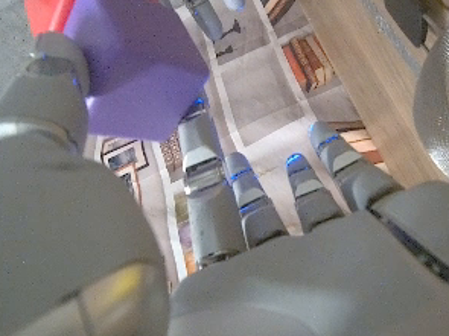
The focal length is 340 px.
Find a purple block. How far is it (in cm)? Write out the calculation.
Location: (146, 66)
Edges: (100, 134), (157, 2)
Span in pixels = sqrt((157 - 100)**2 + (134 - 2)**2) = 144 px
Actual span ~ 5.4 cm
Distance = focal length * actual span / span in pixels = 340 * 5.4 / 144 = 12.8 cm
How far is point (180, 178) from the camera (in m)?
0.671
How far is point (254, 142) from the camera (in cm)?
65.6
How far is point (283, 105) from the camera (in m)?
0.667
